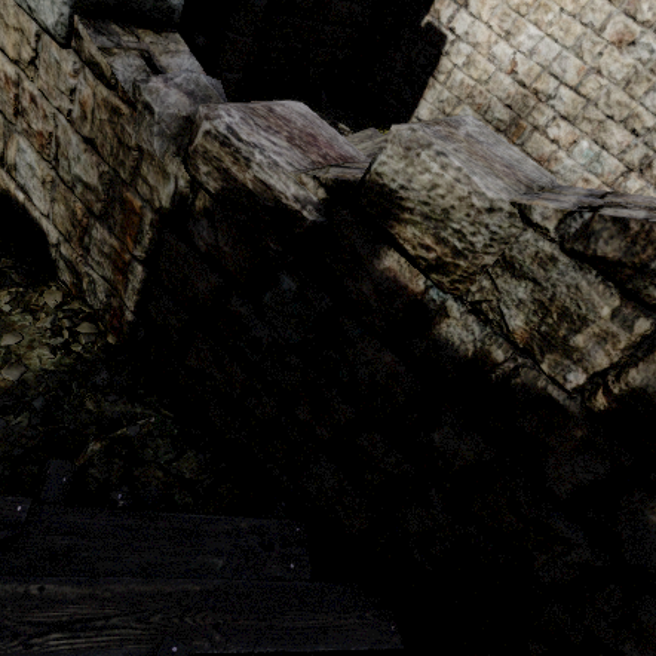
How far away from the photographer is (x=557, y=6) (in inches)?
341

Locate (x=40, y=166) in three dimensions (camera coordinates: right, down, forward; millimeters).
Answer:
(-2198, -1252, 3669)

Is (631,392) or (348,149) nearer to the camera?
(631,392)

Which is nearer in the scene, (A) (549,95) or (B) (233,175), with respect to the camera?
(B) (233,175)

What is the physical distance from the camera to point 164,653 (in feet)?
8.16

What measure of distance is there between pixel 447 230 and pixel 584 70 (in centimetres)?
938

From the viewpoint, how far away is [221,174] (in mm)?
2566

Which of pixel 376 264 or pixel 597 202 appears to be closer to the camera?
pixel 597 202

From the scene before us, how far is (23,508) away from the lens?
8.87ft

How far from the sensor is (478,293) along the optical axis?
80.7 inches

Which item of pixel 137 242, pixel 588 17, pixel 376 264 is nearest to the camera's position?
pixel 376 264

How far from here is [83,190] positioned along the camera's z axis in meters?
3.45

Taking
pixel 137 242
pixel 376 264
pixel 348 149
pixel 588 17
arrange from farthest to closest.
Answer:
pixel 588 17 → pixel 137 242 → pixel 348 149 → pixel 376 264

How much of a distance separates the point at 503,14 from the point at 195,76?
916 centimetres

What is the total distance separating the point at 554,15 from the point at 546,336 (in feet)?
32.1

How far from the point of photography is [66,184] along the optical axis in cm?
356

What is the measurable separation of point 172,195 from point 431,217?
5.61 ft

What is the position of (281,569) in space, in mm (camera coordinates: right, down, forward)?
(-285, 1498, 3090)

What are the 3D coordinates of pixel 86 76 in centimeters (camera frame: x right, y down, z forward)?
(-152, -161, 298)

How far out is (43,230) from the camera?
4.00 meters

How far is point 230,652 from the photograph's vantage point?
2663 mm

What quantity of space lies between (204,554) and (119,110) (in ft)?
9.05

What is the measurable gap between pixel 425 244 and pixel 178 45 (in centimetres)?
255
